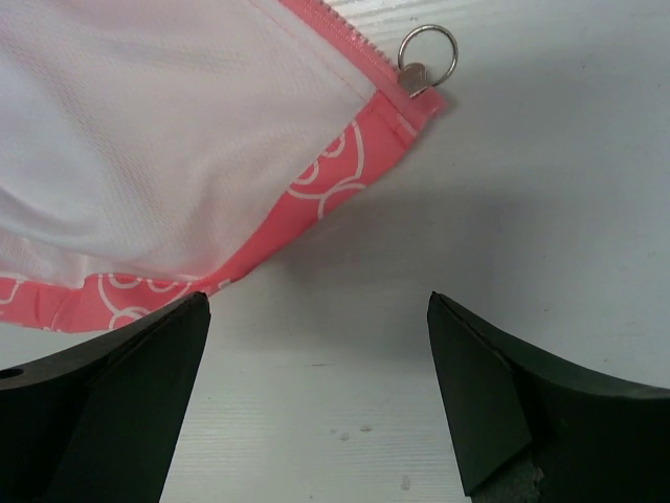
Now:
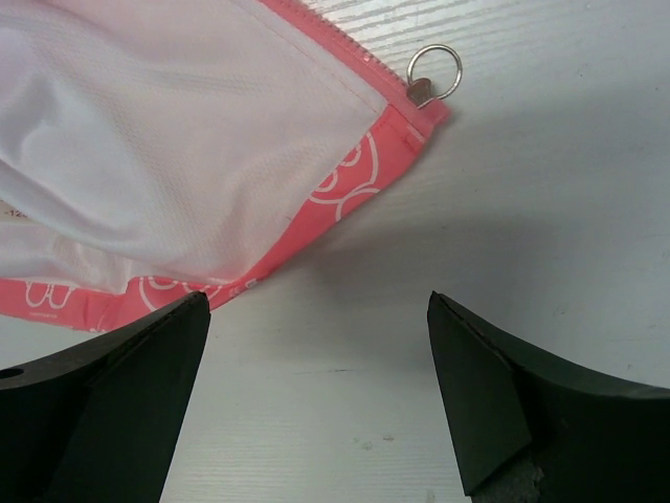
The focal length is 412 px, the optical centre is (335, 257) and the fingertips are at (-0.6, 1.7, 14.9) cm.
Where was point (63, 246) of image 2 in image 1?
[6, 238]
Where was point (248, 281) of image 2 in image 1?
[222, 281]
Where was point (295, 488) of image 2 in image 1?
[271, 477]
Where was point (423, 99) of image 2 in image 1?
[416, 87]
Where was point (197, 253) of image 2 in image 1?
[163, 248]
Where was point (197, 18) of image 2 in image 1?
out of view
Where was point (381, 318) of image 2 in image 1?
[360, 313]
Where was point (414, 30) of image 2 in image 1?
[407, 7]
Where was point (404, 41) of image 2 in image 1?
[395, 19]
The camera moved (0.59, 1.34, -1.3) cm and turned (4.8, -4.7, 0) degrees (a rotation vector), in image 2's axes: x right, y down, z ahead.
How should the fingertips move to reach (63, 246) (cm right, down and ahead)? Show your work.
Same point in image 1: (6, 238)
Lens distortion: small
Without the rotation = (6, 238) rotated by (-4.8, 4.7, 0) degrees = (58, 273)
Disparity in y = 273 - 246 = 27 px
Pixels from centre = 273 - 257 = 16 px
Depth = (focal length × move down - pixels from centre × move ahead) / disparity = (412 × 1.34 - 16 × (-1.3)) / 27 = (552.08 - (-20.8)) / 27 = 572.88 / 27 = 21.2 cm
Right of the camera ≈ -14.2 cm
Down from the camera ≈ -0.6 cm
Offset = (right, down, depth) - fingertips = (-14.2, -0.6, 21.2) - (-0.6, 1.7, 14.9) = (-13.6, -2.3, 6.3) cm
Between the fingers? no
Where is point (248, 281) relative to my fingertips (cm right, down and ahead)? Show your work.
Same point in image 1: (222, 281)
Lens distortion: small
Without the rotation = (222, 281) rotated by (-4.8, 4.7, 0) degrees = (257, 315)
Disparity in y = 315 - 281 = 34 px
Pixels from centre = 315 - 257 = 58 px
Depth = (focal length × move down - pixels from centre × move ahead) / disparity = (412 × 1.34 - 58 × (-1.3)) / 34 = (552.08 - (-75.4)) / 34 = 627.48 / 34 = 18.5 cm
Right of the camera = (x - centre x) × depth / focal length = (248 - 335) × 18.5 / 412 = -3.9 cm
Down from the camera = (y - centre y) × depth / focal length = (281 - 257) × 18.5 / 412 = 1.1 cm
Offset = (right, down, depth) - fingertips = (-3.9, 1.1, 18.5) - (-0.6, 1.7, 14.9) = (-3.3, -0.6, 3.6) cm
Between the fingers? no
